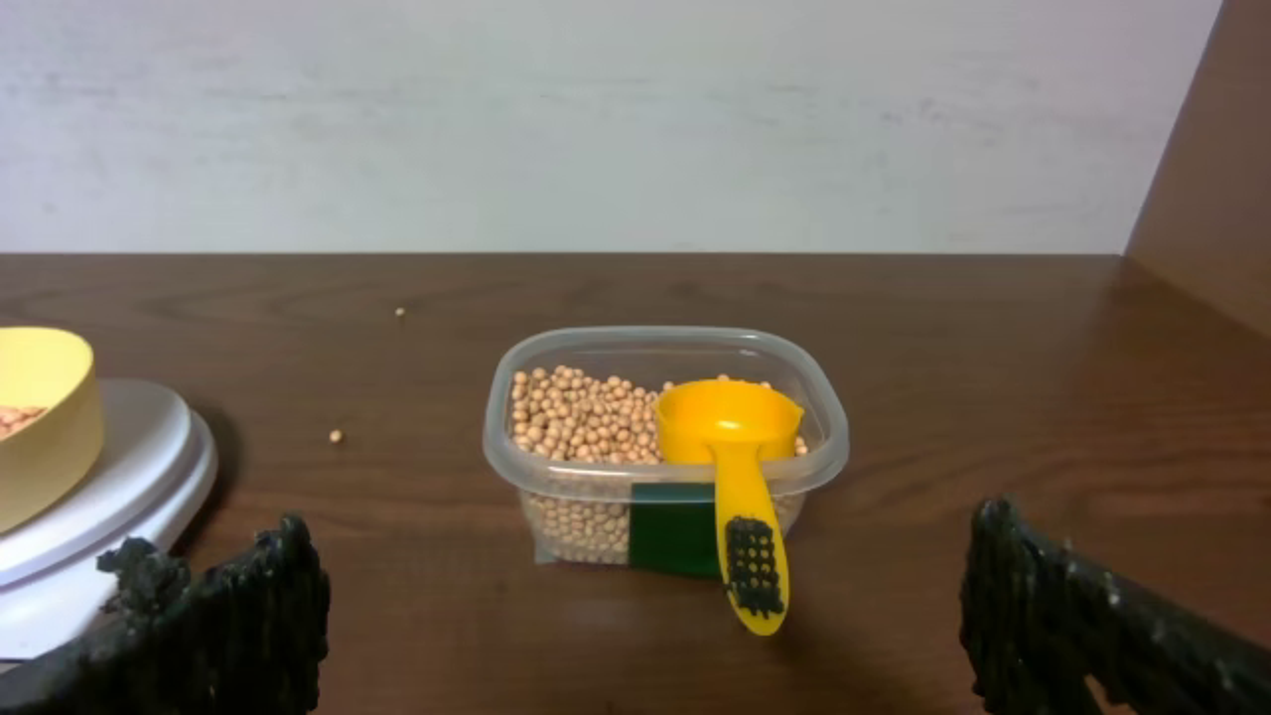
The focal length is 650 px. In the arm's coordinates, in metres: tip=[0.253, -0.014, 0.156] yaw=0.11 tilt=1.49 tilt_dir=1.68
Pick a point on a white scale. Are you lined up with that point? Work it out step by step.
White scale: pixel (143, 489)
Going straight down, the gripper lands: below the image
Error right in the image ≈ -0.223 m
Error up in the image ≈ 0.157 m
Image right, in the arm's axes = (cos(yaw), sin(yaw)) = (cos(0.11), sin(0.11)) = (0.994, 0.110)
Image up, in the arm's axes = (-sin(yaw), cos(yaw)) = (-0.110, 0.994)
Move = error right * image right + error up * image up = -0.223 * (0.994, 0.110) + 0.157 * (-0.110, 0.994) = (-0.239, 0.132) m
New position = tip + move = (0.253, -0.014) + (-0.239, 0.132) = (0.014, 0.118) m
Distance to move = sqrt((-0.239)^2 + 0.132^2) = 0.273 m
Lined up (within 0.02 m)? 0.273 >= 0.02, so no
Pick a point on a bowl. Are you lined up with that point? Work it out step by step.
Bowl: pixel (50, 449)
Going straight down, the gripper lands: below the image
Error right in the image ≈ -0.235 m
Error up in the image ≈ 0.140 m
Image right, in the arm's axes = (cos(yaw), sin(yaw)) = (cos(0.11), sin(0.11)) = (0.994, 0.110)
Image up, in the arm's axes = (-sin(yaw), cos(yaw)) = (-0.110, 0.994)
Move = error right * image right + error up * image up = -0.235 * (0.994, 0.110) + 0.140 * (-0.110, 0.994) = (-0.249, 0.113) m
New position = tip + move = (0.253, -0.014) + (-0.249, 0.113) = (0.004, 0.099) m
Distance to move = sqrt((-0.249)^2 + 0.113^2) = 0.273 m
Lined up (within 0.02 m)? 0.273 >= 0.02, so no
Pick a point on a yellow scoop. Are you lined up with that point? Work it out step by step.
Yellow scoop: pixel (725, 418)
Going straight down, the gripper lands: below the image
Error right in the image ≈ 0.045 m
Error up in the image ≈ 0.193 m
Image right, in the arm's axes = (cos(yaw), sin(yaw)) = (cos(0.11), sin(0.11)) = (0.994, 0.110)
Image up, in the arm's axes = (-sin(yaw), cos(yaw)) = (-0.110, 0.994)
Move = error right * image right + error up * image up = 0.045 * (0.994, 0.110) + 0.193 * (-0.110, 0.994) = (0.023, 0.197) m
New position = tip + move = (0.253, -0.014) + (0.023, 0.197) = (0.276, 0.183) m
Distance to move = sqrt(0.023^2 + 0.197^2) = 0.198 m
Lined up (within 0.02 m)? 0.198 >= 0.02, so no
